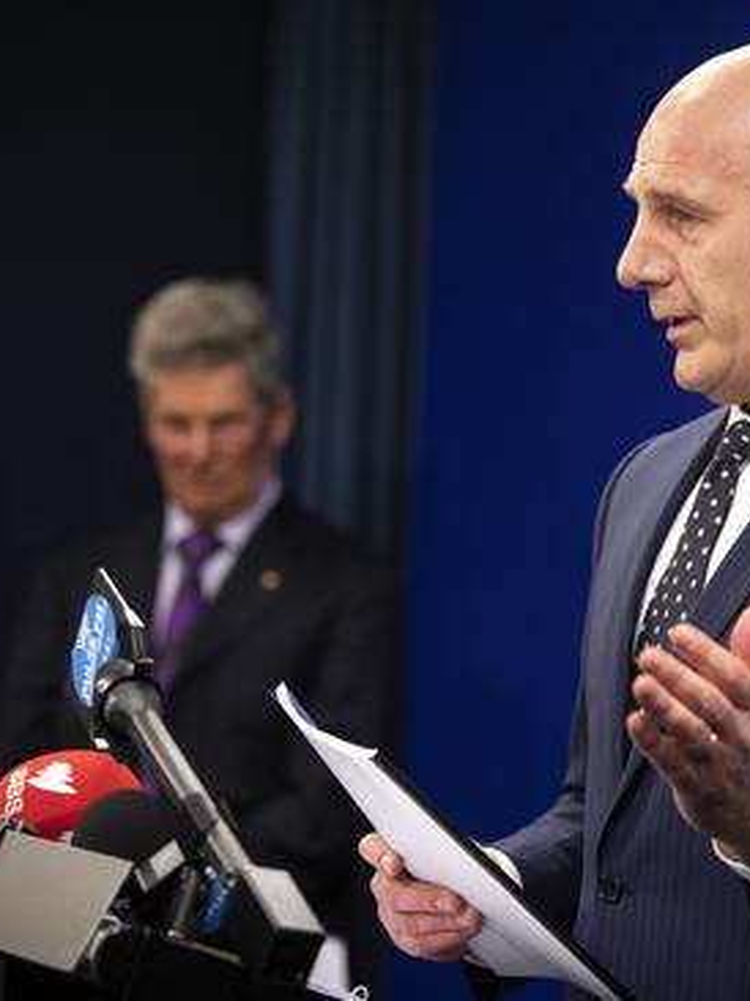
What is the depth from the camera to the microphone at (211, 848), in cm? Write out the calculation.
Opposite edges: (81, 609), (302, 988)
Actual span parallel to the image plane ~ 33.7 cm
Span in the image = sqrt((302 - 81)**2 + (988 - 609)**2) = 439 px
Focal length ~ 2620 px
Depth = focal length * actual span / span in the image = 2620 * 33.7 / 439 = 201.1 cm
